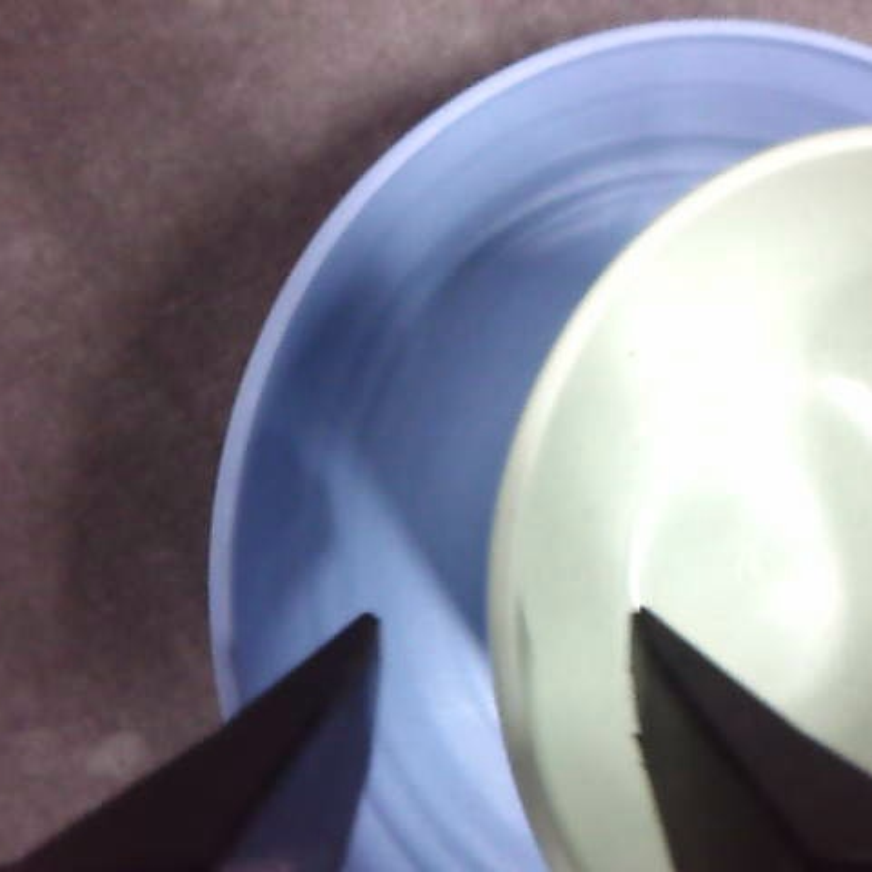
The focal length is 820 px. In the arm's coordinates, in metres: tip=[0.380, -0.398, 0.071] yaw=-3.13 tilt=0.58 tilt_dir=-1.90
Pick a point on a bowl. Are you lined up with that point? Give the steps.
Bowl: at (785, 511)
Where the gripper would land: (514, 635)
Gap right in the image: about 0.063 m
Gap up in the image: about 0.022 m
Image right, in the arm's axes = (cos(yaw), sin(yaw)) = (cos(-3.13), sin(-3.13)) = (-1.000, -0.012)
Image up, in the arm's axes = (-sin(yaw), cos(yaw)) = (0.012, -1.000)
Move = gap right * image right + gap up * image up = 0.063 * (-1.000, -0.012) + 0.022 * (0.012, -1.000) = (-0.063, -0.023) m
New position = tip + move = (0.380, -0.398) + (-0.063, -0.023) = (0.317, -0.421) m
Length of the move = sqrt((-0.063)^2 + (-0.023)^2) = 0.067 m
Lined up (within 0.02 m)? 0.067 >= 0.02, so no
